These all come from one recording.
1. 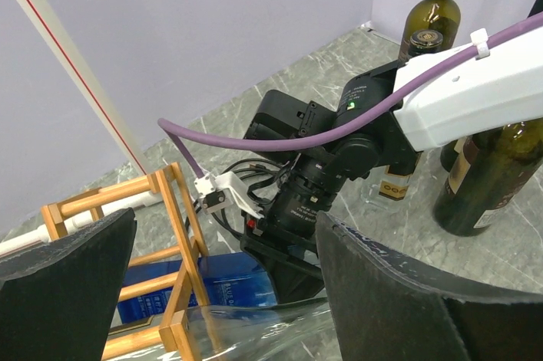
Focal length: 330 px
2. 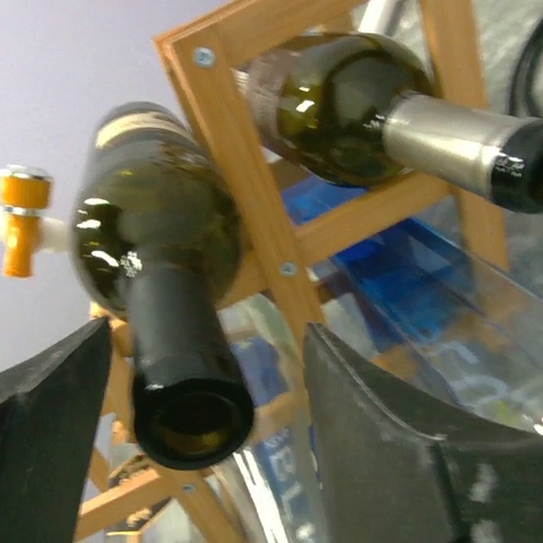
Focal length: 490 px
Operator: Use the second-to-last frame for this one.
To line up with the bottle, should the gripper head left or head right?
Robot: right
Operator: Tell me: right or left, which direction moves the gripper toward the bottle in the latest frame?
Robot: left
